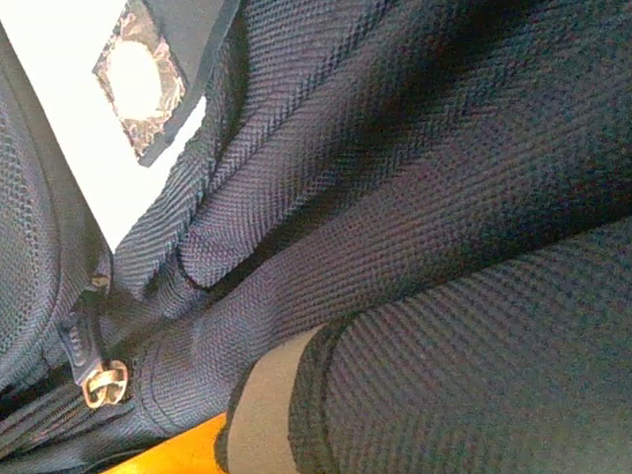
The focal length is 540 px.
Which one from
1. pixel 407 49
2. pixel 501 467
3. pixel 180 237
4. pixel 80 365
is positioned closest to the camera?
pixel 501 467

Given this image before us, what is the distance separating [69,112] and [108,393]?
6.5cm

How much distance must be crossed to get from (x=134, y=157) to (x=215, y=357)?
0.142 feet

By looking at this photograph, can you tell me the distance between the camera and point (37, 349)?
5.30 inches

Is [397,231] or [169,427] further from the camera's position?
[169,427]

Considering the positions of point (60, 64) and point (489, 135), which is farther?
point (60, 64)

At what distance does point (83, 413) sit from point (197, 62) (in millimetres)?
95

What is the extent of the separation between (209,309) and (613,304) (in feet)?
0.24

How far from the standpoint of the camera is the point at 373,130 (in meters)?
0.08

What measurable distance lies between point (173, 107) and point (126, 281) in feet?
0.14

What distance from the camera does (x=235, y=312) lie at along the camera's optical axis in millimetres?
94

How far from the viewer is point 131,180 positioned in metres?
0.11

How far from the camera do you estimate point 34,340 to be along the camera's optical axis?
131mm

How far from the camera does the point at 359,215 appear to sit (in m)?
0.07

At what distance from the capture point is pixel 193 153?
3.63 inches

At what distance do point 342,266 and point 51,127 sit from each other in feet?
0.28

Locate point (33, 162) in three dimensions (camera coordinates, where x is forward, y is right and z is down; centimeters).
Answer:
(12.0, -6.6, -1.7)

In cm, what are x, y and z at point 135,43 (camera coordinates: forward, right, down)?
(9.8, -3.4, -3.7)

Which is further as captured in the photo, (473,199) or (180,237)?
(180,237)

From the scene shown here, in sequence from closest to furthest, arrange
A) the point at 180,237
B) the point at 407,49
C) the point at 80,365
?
the point at 407,49 < the point at 180,237 < the point at 80,365

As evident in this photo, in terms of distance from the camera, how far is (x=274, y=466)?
2.43 inches

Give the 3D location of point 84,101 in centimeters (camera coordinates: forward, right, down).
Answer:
(11.2, -5.0, -2.9)

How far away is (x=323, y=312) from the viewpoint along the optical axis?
0.249ft
